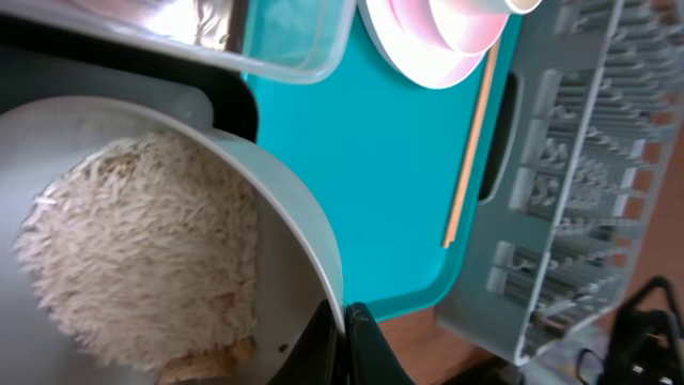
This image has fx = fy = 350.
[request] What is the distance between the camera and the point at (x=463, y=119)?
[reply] 37.7 cm
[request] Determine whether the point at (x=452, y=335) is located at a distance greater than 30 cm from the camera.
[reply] Yes
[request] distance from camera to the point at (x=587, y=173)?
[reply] 62.7 cm
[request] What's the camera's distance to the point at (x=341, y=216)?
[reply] 29.8 cm
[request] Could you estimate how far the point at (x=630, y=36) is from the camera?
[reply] 49.9 cm
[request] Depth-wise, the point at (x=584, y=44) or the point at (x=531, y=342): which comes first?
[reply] The point at (x=584, y=44)
